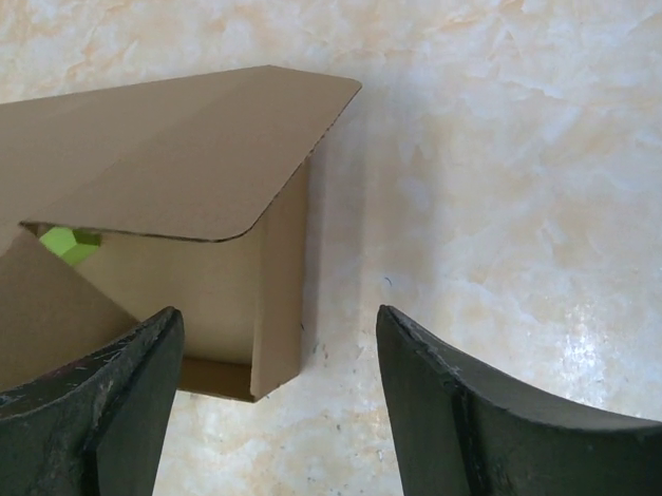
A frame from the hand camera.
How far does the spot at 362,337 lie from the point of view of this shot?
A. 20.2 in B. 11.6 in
B
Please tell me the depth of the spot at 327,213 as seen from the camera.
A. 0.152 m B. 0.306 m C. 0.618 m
B
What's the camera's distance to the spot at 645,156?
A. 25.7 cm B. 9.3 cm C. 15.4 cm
A
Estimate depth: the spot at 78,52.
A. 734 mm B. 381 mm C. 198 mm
B
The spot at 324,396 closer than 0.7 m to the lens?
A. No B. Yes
B
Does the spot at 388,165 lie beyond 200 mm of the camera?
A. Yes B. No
A
